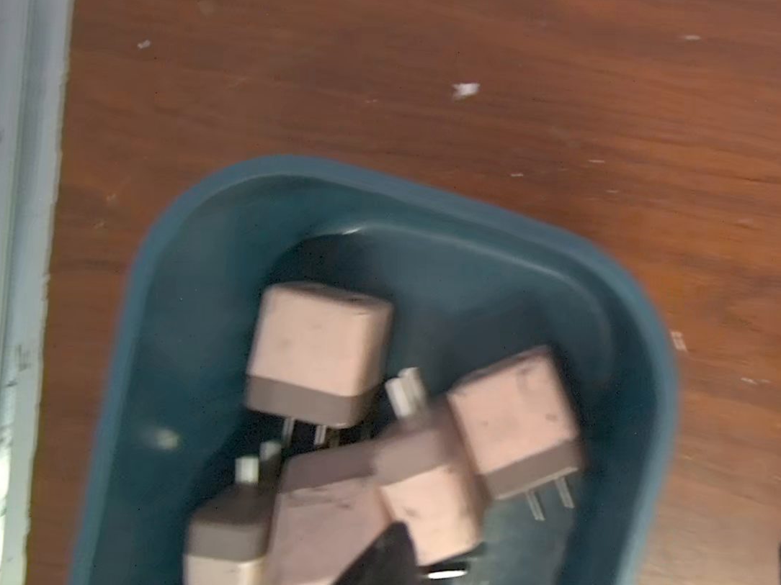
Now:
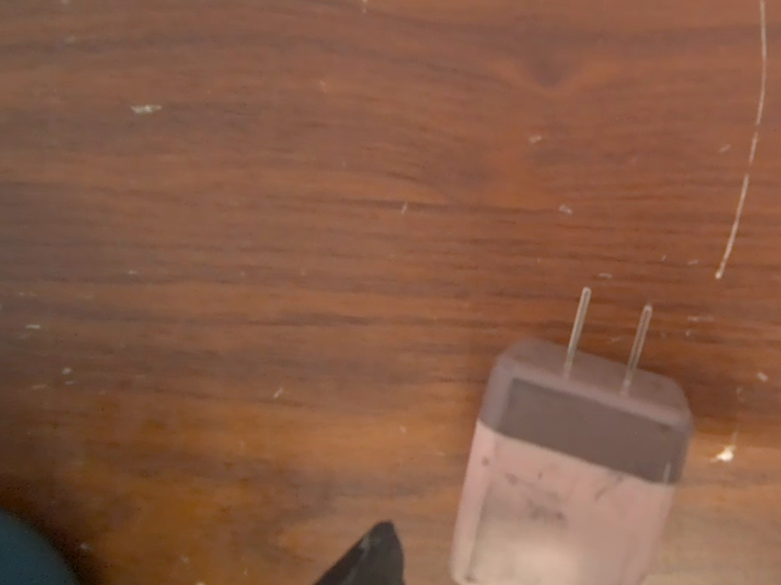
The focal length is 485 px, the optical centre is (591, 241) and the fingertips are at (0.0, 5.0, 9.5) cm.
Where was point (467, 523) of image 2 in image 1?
out of view
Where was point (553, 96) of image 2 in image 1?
out of view
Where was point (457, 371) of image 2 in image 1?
out of view
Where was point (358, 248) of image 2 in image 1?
out of view
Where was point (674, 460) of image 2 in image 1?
out of view
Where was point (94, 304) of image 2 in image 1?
[637, 152]
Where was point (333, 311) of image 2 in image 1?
out of view
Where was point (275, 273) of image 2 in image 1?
[755, 149]
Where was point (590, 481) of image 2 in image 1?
out of view
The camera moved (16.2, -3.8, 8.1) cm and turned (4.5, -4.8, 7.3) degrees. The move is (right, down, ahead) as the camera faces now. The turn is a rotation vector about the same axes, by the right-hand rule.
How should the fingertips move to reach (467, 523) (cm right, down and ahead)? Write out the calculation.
Match in image 1: out of view, so can't triangulate
Depth by eye ≈ 9.5 cm
Right of the camera ≈ -2.4 cm
Down from the camera ≈ 5.1 cm
From the fingertips = (right, down, depth) − fingertips = (-2.4, 5.1, 9.5) − (0.0, 5.0, 9.5) = (-2.4, 0.1, 0.0) cm
Would the fingertips close on that exact spot? maybe
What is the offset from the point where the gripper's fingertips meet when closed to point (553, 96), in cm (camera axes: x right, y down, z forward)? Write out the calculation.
Match in image 1: out of view, so can't triangulate
Depth by eye ≈ 11.9 cm
Right of the camera ≈ -0.9 cm
Down from the camera ≈ -3.3 cm
From the fingertips = (right, down, depth) − fingertips = (-0.9, -3.3, 11.9) − (0.0, 5.0, 9.5) = (-0.9, -8.3, 2.4) cm
Would the fingertips close on that exact spot? no
